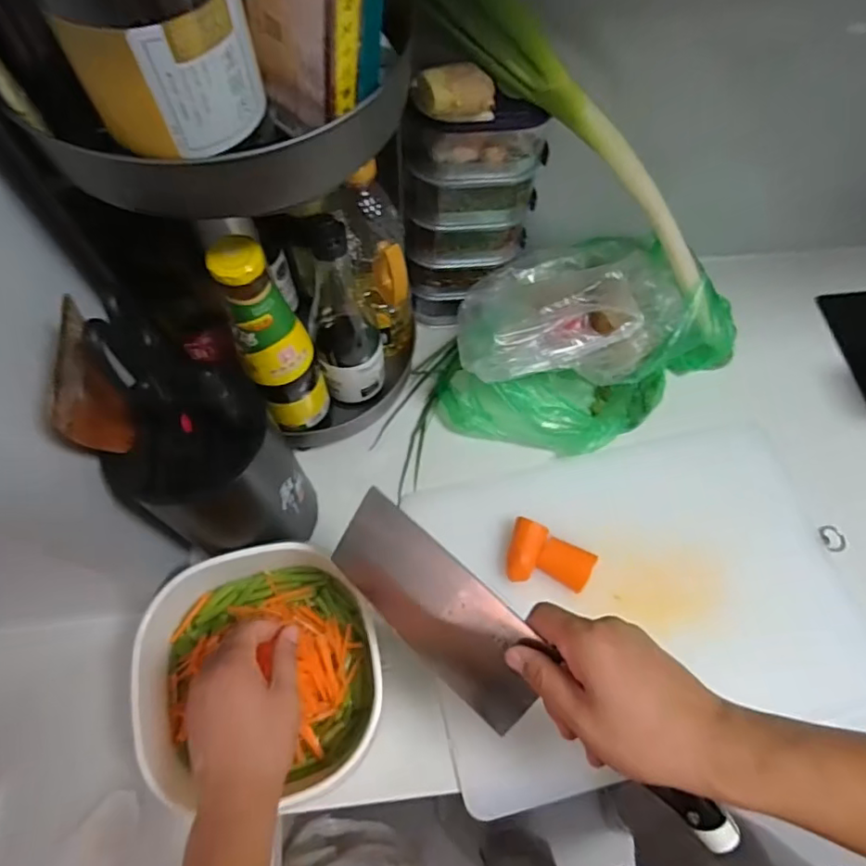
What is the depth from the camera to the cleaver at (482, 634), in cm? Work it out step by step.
Edge pixels: (358, 505), (728, 853)
True span across the view ≈ 35.9 cm
Span in the image = √((728 − 358)² + (853 − 505)²) = 508 px
Focal length ≈ 560 px
Distance from the camera = focal length × true span ÷ span in the image = 560 × 35.9 ÷ 508 = 39.6 cm
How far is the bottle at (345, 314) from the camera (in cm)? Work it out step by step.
Edge pixels: (311, 221), (370, 400)
True span across the view ≈ 17.8 cm
Span in the image = √((370 − 311)² + (400 − 221)²) = 188 px
Distance from the camera = focal length × true span ÷ span in the image = 560 × 17.8 ÷ 188 = 53.0 cm
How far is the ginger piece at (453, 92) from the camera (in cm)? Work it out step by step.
Edge pixels: (410, 92), (495, 92)
True span across the view ≈ 7.0 cm
Span in the image = 495 − 410 = 85 px
Distance from the camera = focal length × true span ÷ span in the image = 560 × 7.0 ÷ 85 = 46.1 cm
